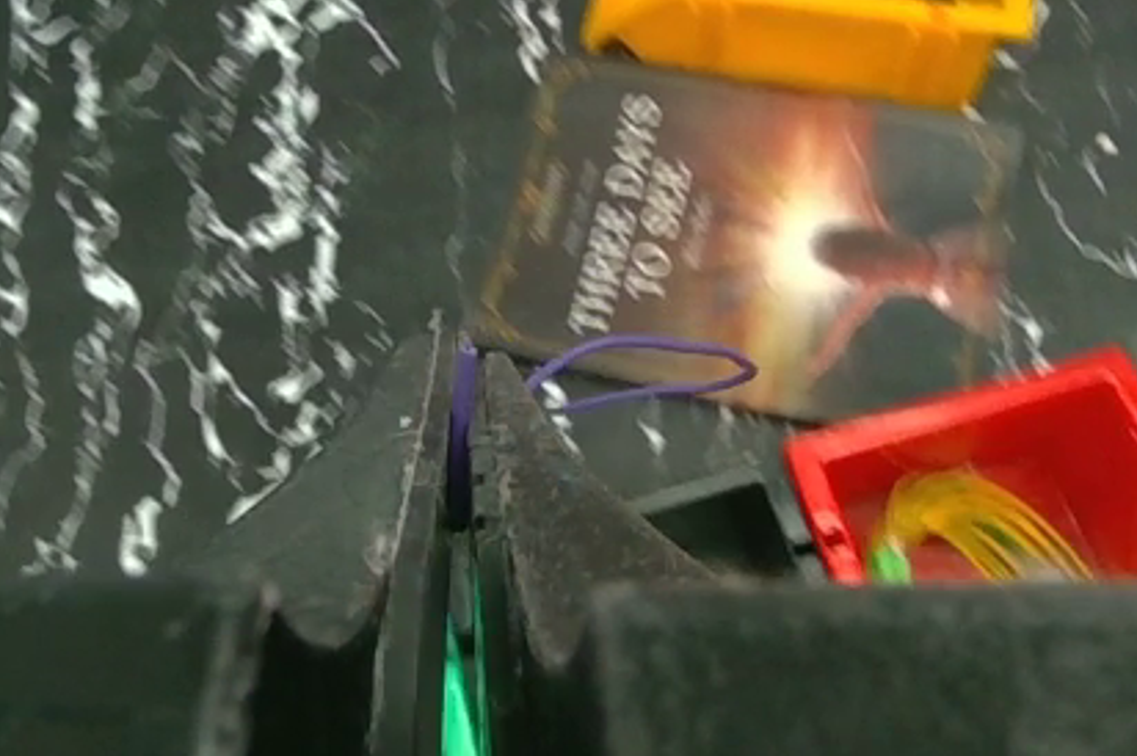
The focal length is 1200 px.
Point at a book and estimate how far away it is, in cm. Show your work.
Position in the image: (752, 216)
Endpoints: (515, 202), (999, 289)
Size in the image = √((999 - 515)² + (289 - 202)²) = 492 px
Real size ≈ 20.3 cm
Distance = focal length · real size / size in the image = 1200 · 20.3 / 492 = 49.5 cm
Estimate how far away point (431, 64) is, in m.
0.582
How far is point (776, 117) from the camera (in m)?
0.523
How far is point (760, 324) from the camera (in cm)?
48.9
